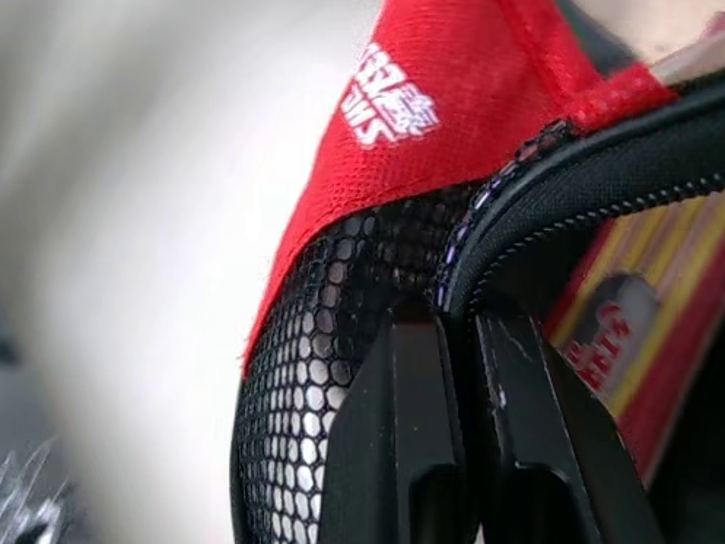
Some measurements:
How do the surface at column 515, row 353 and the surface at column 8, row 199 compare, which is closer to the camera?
the surface at column 515, row 353
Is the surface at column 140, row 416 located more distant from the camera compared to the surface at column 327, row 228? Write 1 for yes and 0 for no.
1
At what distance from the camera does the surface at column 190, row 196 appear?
Around 0.235 meters.
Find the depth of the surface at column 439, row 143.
I'd estimate 0.114 meters.
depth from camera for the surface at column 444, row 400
Around 0.067 meters.
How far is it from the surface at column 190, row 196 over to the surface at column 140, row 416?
Best guess: 0.089 meters.
